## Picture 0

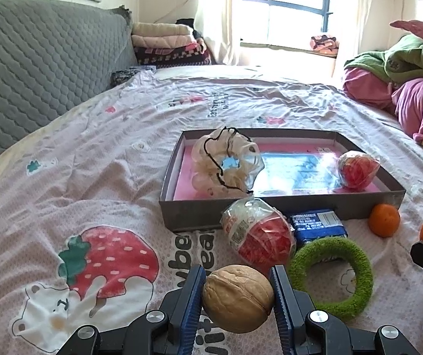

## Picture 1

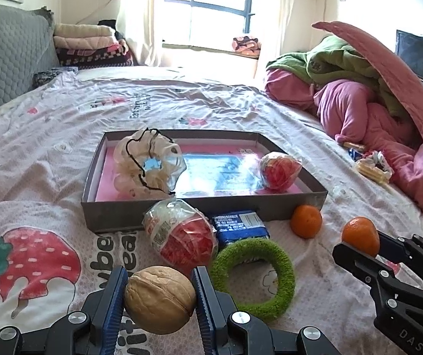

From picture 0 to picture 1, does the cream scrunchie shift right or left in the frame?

left

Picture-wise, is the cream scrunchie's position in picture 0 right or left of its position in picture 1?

right

